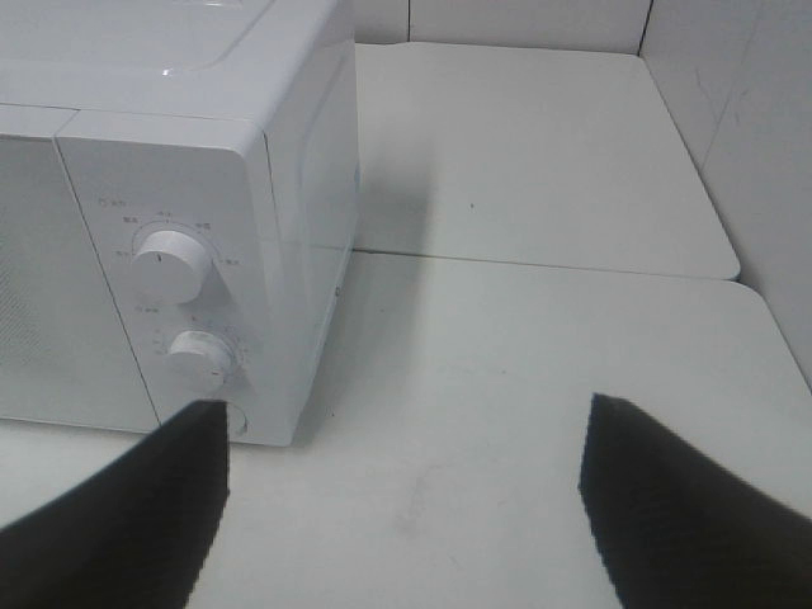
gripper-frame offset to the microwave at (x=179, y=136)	left by 10.4 centimetres, up by 2.8 centimetres, forward by 20.9 centimetres
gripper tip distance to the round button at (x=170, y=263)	24.1 centimetres
